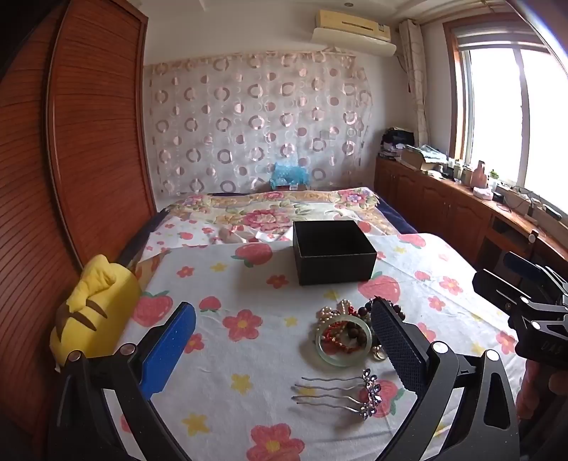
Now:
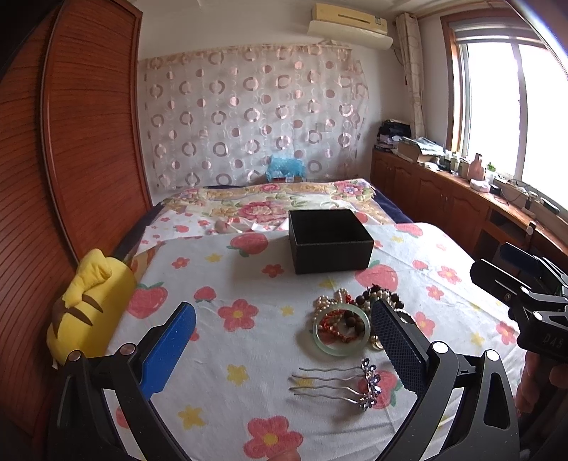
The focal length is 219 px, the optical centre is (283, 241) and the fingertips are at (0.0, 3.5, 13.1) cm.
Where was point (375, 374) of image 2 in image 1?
[375, 383]
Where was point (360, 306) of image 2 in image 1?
[362, 317]
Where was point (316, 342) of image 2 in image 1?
[319, 352]
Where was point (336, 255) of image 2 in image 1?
[340, 267]
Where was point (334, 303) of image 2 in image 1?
[337, 315]
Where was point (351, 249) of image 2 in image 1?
[355, 261]
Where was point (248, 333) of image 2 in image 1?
[252, 343]
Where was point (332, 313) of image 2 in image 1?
[335, 324]
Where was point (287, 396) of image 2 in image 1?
[290, 405]
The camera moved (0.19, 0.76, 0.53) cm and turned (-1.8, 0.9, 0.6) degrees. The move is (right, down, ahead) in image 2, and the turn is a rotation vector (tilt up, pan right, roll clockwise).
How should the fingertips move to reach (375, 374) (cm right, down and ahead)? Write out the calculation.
In image 1: (375, 383)
Lens distortion: too large to triangulate
Estimated depth: about 19.9 cm
Right of the camera: about 10.4 cm
Down from the camera: about 15.2 cm
From the fingertips = (right, down, depth) - fingertips = (10.4, 15.2, 19.9) - (0.0, 3.5, 13.1) = (10.4, 11.7, 6.8) cm
Between the fingers? no
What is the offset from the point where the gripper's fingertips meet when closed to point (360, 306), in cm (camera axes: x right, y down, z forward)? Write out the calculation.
In image 1: (362, 317)
Lens distortion: small
Without the rotation = (362, 317) rotated by (1.8, -0.9, -0.6) degrees = (358, 308)
Shift in x = 358 - 360 = -2 px, too small to triangulate
Estimated depth: about 27.7 cm
Right of the camera: about 10.4 cm
Down from the camera: about 8.9 cm
From the fingertips = (right, down, depth) - fingertips = (10.4, 8.9, 27.7) - (0.0, 3.5, 13.1) = (10.4, 5.4, 14.6) cm
Between the fingers? no
